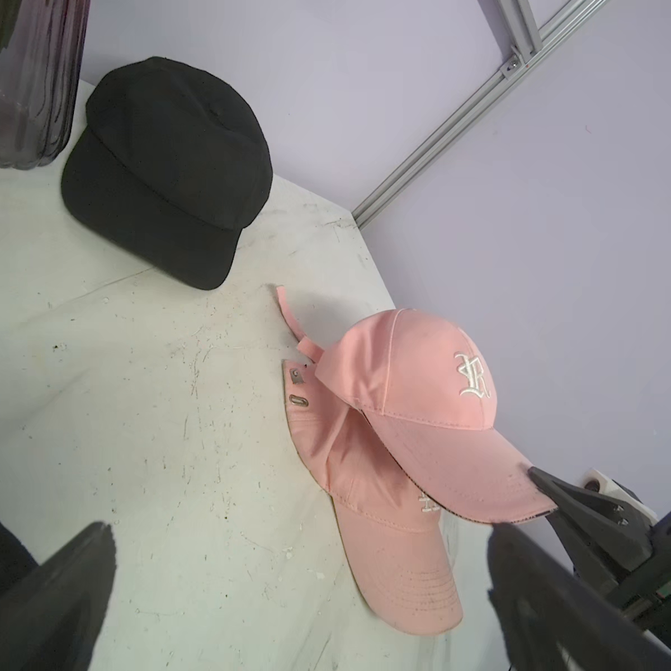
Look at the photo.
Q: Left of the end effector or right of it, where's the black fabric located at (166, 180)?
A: Left, judging by the image.
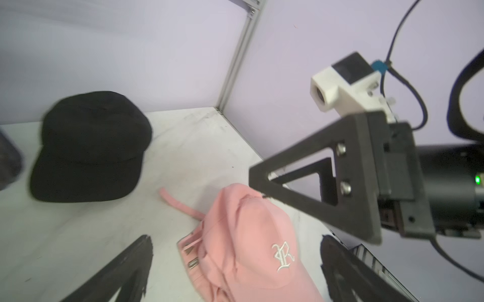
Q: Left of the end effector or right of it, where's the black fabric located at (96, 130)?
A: Left, judging by the image.
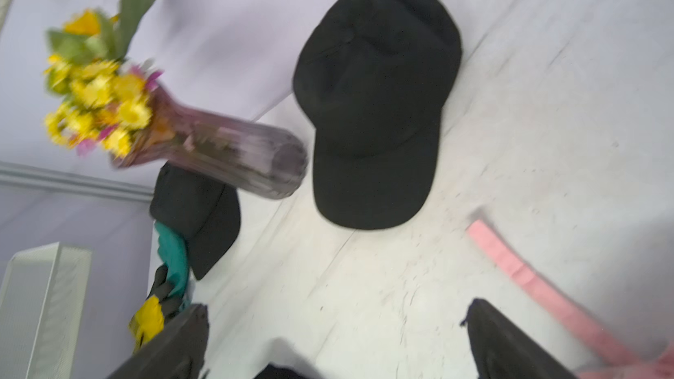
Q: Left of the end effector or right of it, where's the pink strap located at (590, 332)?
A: Right, judging by the image.
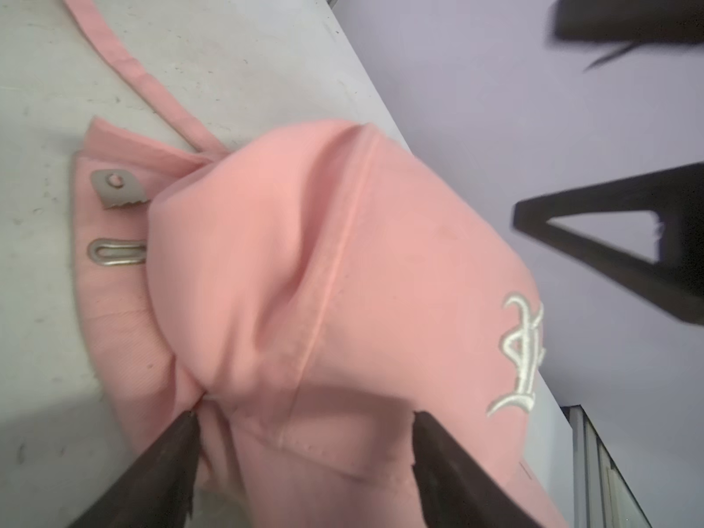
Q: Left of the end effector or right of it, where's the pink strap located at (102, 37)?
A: Left, judging by the image.
